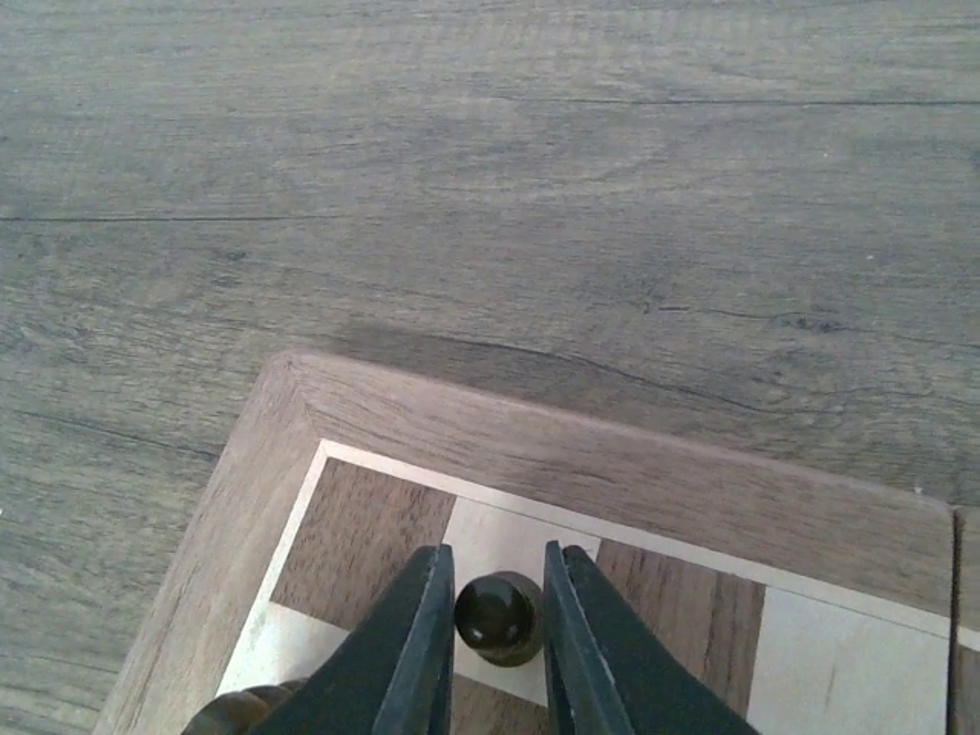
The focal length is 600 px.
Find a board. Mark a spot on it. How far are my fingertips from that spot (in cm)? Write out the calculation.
Where the fingertips would meet: at (496, 583), depth: about 9.5 cm
Board: at (798, 585), depth: about 10.5 cm
Forward = object depth - fingertip depth = 10.5 - 9.5 = 1.0 cm
Right of the fingertips: about 5.4 cm
Down from the fingertips: about 0.4 cm
Total distance = sqrt(forward^2 + right^2 + down^2) = sqrt(1.0^2 + 5.4^2 + 0.4^2) = 5.5 cm
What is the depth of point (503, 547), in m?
0.12
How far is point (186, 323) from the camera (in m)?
0.18
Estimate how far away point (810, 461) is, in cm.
13.7
